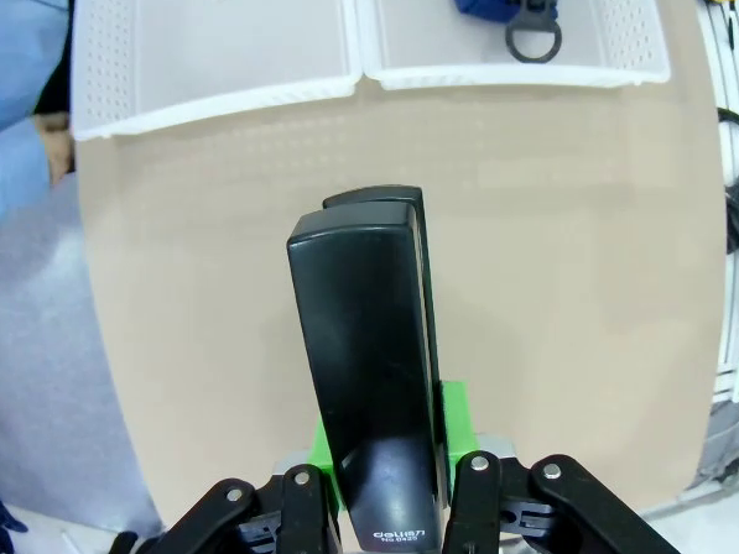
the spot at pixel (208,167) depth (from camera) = 34.1 cm
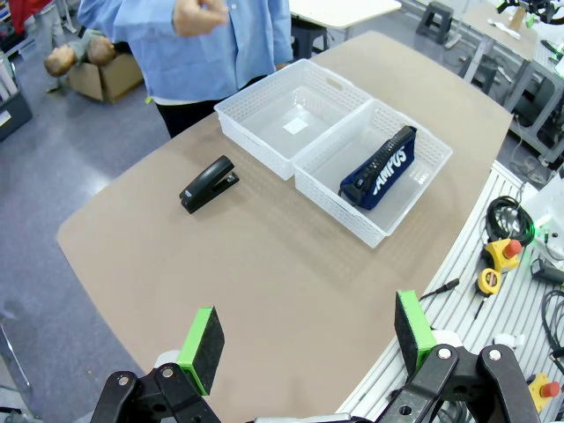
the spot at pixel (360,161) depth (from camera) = 66.9 cm
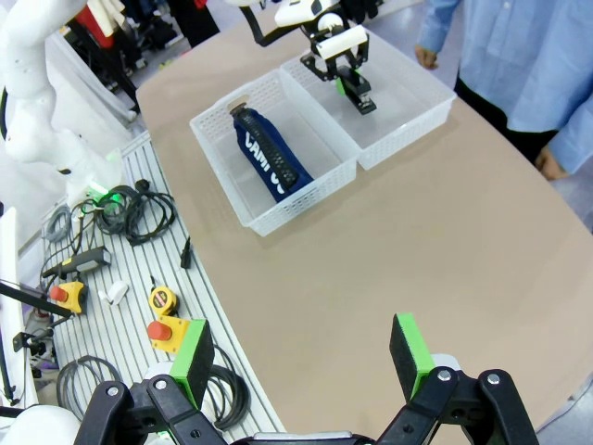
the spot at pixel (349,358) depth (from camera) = 46.0 cm
